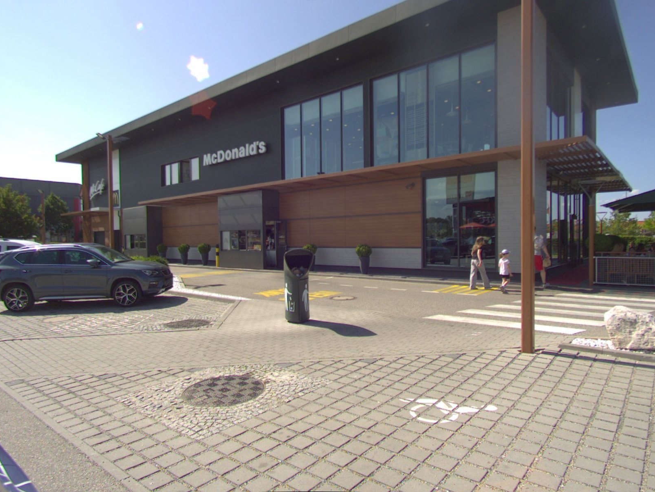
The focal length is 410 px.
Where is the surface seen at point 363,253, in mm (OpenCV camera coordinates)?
(1427, 285, 16396)

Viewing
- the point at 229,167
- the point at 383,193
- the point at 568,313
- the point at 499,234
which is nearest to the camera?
the point at 568,313

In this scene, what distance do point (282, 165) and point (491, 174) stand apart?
10.0 meters

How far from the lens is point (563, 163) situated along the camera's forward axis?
14.5 meters

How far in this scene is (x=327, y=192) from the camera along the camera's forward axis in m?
18.4

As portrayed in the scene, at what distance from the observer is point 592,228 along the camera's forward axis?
1210 cm

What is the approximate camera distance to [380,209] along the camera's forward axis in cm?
1669

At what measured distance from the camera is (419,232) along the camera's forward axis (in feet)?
51.3

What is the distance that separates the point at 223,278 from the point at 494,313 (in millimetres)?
11990

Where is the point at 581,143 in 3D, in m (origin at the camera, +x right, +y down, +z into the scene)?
(7.03, -2.77, 11.56)

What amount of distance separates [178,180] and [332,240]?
13818 mm

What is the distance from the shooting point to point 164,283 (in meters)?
10.6

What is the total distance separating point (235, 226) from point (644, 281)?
16.5 m

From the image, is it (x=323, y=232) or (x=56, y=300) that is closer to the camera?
(x=56, y=300)

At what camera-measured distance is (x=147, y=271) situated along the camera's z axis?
33.9 feet

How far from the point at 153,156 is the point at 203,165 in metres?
6.70

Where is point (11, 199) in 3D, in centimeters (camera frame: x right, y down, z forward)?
(-2835, -409, 3564)

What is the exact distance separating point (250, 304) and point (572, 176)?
51.0ft

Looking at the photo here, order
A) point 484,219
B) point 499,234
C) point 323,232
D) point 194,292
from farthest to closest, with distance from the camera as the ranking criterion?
point 484,219 → point 323,232 → point 499,234 → point 194,292

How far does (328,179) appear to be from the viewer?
1713cm

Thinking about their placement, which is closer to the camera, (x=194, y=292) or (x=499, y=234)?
(x=194, y=292)

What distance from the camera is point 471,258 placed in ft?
40.4

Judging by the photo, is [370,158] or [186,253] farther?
[186,253]
